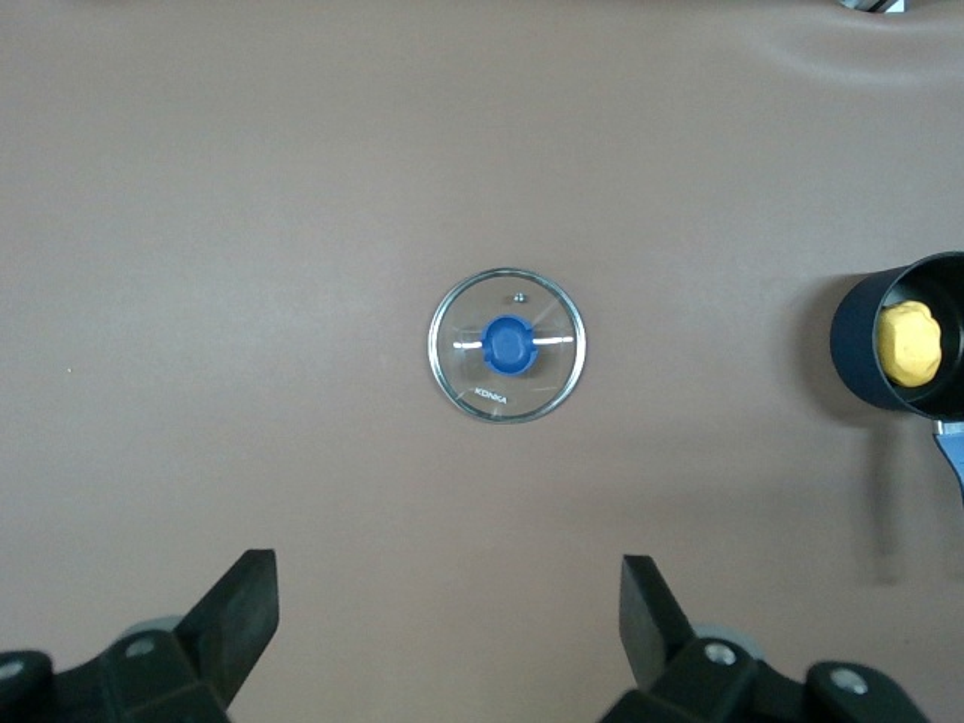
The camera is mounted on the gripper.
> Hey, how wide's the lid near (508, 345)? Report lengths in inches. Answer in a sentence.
Side to side, the width of the lid near (508, 345) is about 6.9 in.
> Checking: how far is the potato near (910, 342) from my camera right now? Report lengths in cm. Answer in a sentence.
From the lens, the potato near (910, 342) is about 60.5 cm away.
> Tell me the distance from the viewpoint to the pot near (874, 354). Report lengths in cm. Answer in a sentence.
From where the picture was taken, the pot near (874, 354) is about 59.0 cm away.
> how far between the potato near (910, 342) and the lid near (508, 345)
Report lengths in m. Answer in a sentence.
The vector from the potato near (910, 342) to the lid near (508, 345) has a length of 0.421 m.
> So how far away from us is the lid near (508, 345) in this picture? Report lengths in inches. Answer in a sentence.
Seen from the camera, the lid near (508, 345) lies at a depth of 23.7 in.
